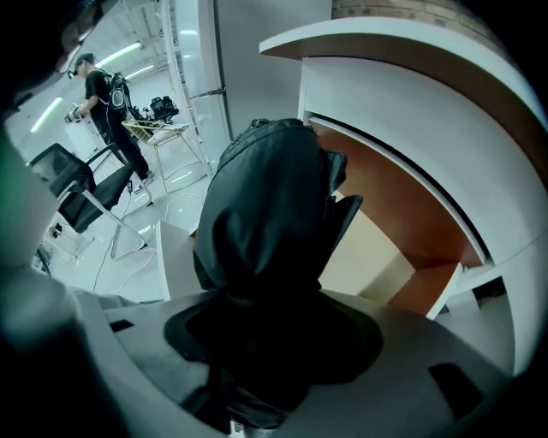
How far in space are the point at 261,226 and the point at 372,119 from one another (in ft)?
0.479

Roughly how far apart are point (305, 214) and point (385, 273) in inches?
8.10

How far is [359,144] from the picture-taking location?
12.6 centimetres

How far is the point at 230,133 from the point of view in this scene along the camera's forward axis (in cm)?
40.3

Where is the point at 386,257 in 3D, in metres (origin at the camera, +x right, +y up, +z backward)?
(0.189, -0.061, -0.170)

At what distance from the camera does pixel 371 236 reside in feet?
0.625

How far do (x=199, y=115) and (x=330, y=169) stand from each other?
72.8 centimetres

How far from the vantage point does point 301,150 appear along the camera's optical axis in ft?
0.232

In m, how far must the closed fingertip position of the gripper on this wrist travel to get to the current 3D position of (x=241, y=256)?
0.045

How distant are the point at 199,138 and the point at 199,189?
0.443 metres

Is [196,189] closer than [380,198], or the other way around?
[380,198]

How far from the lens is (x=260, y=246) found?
7.6 cm

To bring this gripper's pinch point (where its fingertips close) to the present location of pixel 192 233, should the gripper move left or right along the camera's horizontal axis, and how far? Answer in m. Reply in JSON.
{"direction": "left", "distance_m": 0.126}

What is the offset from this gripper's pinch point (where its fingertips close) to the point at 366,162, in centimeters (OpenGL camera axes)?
(12.9, 13.1, -3.3)

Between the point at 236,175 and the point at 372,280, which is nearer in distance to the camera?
the point at 236,175

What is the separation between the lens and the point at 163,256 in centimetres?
12.9

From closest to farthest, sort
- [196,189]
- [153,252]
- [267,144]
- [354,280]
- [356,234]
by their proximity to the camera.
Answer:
1. [267,144]
2. [354,280]
3. [356,234]
4. [153,252]
5. [196,189]

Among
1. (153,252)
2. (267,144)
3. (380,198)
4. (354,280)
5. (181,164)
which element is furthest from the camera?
(181,164)

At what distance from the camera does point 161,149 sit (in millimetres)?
1660

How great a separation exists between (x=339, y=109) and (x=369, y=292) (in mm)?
258

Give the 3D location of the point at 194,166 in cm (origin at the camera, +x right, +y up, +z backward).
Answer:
(-86.6, 61.3, -124.2)

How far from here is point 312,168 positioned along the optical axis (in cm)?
7.5

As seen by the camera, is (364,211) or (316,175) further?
(364,211)

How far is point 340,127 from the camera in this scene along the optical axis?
0.135m

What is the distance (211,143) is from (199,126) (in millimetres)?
219

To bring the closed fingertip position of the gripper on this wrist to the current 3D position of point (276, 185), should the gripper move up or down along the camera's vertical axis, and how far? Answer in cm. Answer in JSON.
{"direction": "up", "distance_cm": 7.4}

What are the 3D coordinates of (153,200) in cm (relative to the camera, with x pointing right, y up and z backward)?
(-109.0, 19.2, -92.6)
